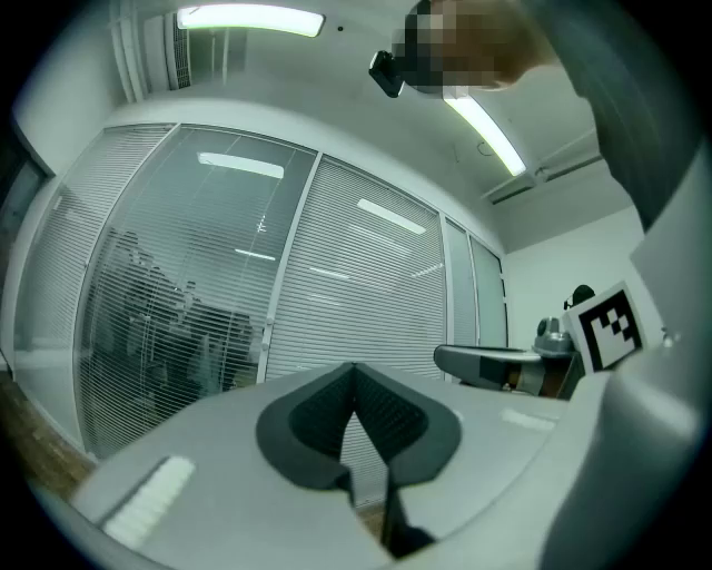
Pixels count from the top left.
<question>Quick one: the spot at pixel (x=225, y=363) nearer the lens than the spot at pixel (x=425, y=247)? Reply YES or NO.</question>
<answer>YES.</answer>
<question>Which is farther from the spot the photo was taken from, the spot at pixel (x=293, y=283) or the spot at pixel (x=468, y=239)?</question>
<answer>The spot at pixel (x=468, y=239).</answer>
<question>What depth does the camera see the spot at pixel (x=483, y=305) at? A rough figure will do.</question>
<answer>~140 cm.</answer>
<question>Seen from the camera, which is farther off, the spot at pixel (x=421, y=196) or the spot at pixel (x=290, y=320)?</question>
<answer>The spot at pixel (x=421, y=196).</answer>
